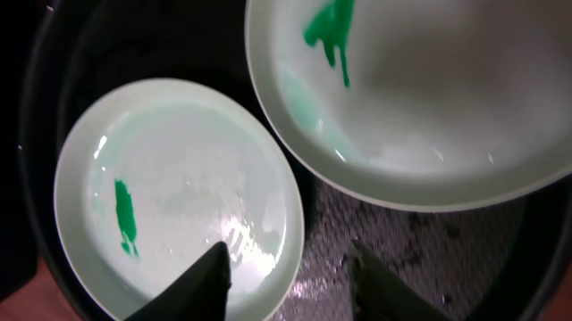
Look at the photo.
fingertip-to-black tray at (481,259) lateral offset	4.5 inches right
camera-to-black tray at (481,259) distance	6.6 inches
